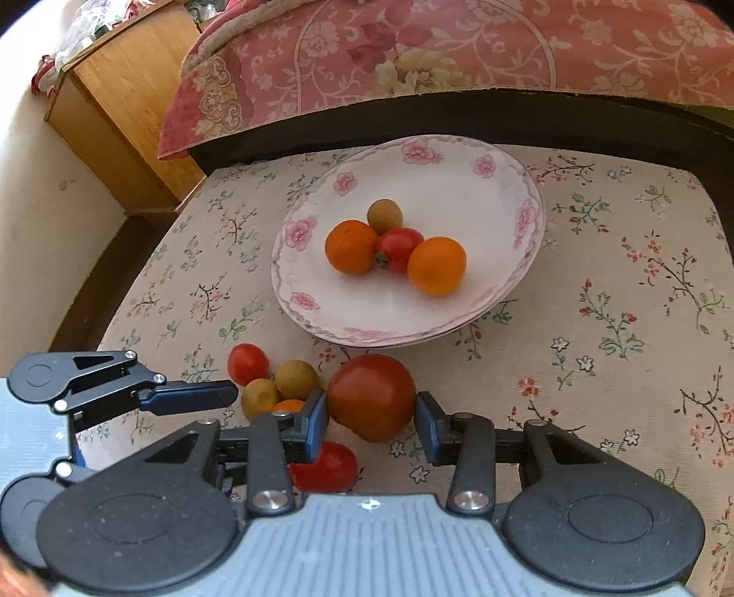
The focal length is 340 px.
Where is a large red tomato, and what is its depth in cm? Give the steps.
Position in the image: (370, 394)
Endpoints: (337, 371), (410, 419)
Size in pixels = √((410 − 337)² + (419 − 371)²) = 87 px
Actual size ≈ 3.5 cm
Depth = focal length × actual size ÷ size in pixels = 340 × 3.5 ÷ 87 = 13.7 cm
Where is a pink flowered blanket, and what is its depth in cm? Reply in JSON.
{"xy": [269, 61], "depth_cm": 27.7}
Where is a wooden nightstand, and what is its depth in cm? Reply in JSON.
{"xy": [141, 69], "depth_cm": 50.4}
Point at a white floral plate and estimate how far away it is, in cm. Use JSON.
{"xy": [462, 189], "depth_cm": 23.1}
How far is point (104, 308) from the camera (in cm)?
95.3
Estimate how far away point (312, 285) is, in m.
0.23
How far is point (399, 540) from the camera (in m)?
0.04
